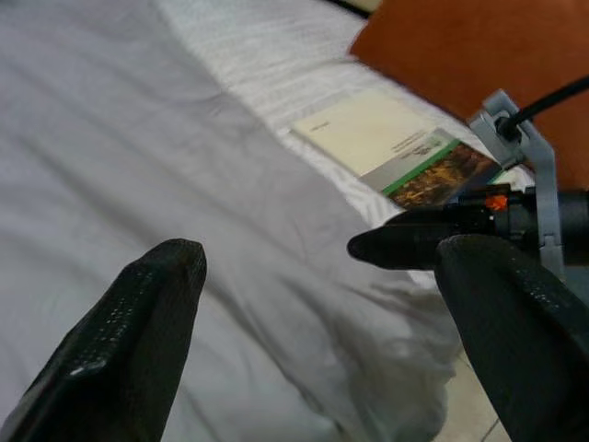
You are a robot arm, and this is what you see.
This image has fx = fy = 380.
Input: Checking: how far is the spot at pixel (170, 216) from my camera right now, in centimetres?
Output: 36.9
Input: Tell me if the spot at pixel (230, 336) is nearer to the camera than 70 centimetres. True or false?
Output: True.
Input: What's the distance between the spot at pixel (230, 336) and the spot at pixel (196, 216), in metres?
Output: 0.125
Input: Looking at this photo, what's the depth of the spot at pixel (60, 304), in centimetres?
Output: 30.7
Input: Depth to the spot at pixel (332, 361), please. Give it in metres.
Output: 0.339
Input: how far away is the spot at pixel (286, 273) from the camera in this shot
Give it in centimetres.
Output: 36.8
